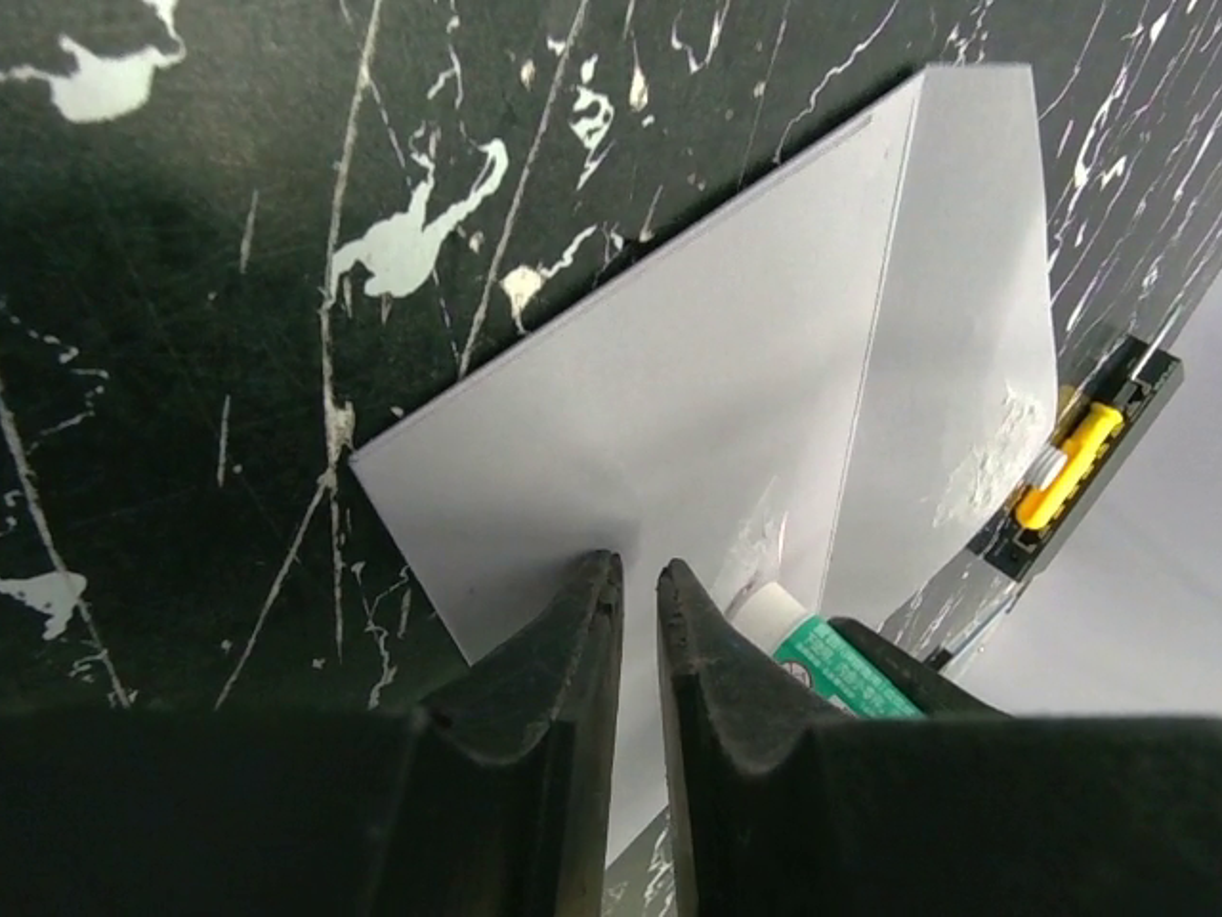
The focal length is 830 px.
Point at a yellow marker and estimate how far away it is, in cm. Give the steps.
Pixel: (1110, 419)
Endpoints: (1025, 526), (1112, 407)
Span in pixels = sqrt((1112 - 1025)**2 + (526 - 407)**2) = 147 px
Actual span ~ 8.3 cm
Depth = focal length * actual span / span in pixels = 830 * 8.3 / 147 = 46.9 cm
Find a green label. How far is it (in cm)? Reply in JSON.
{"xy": [816, 658], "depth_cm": 20.1}
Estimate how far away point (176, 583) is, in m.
0.086
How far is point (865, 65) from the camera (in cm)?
12.4
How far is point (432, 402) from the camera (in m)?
0.098
